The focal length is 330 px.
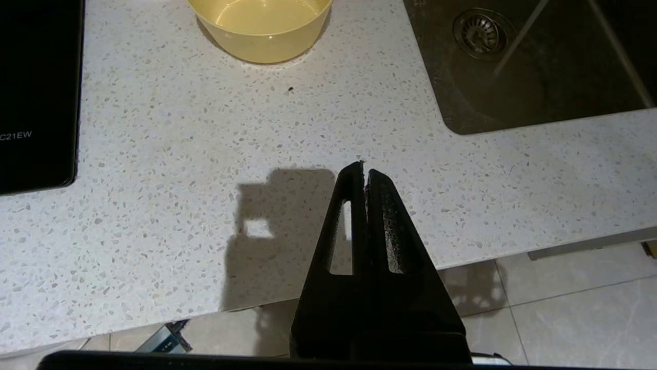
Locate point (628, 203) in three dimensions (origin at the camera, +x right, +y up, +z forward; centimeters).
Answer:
(23.7, -1.2, 26.1)

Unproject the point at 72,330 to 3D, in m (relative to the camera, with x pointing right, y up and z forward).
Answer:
(-0.171, -0.094, 0.218)

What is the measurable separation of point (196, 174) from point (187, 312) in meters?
0.100

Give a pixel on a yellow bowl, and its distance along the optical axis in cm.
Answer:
[261,25], 30.3 cm

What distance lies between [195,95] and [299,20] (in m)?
0.117

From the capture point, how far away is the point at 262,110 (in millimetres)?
274

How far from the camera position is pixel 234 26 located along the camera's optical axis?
30.1cm

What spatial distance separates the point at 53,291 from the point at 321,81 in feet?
0.824

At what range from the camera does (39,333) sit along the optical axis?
0.216m

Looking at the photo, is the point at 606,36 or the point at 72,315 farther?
the point at 606,36

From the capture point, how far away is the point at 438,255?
0.244 meters

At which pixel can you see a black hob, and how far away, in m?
[36,93], 0.263 m

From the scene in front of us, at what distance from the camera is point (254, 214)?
9.76 inches

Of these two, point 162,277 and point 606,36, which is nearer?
point 162,277

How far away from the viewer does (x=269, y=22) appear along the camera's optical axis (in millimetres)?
304

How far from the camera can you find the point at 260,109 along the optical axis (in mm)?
275

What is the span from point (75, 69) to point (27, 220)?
12.7 cm

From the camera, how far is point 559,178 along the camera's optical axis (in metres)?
0.266
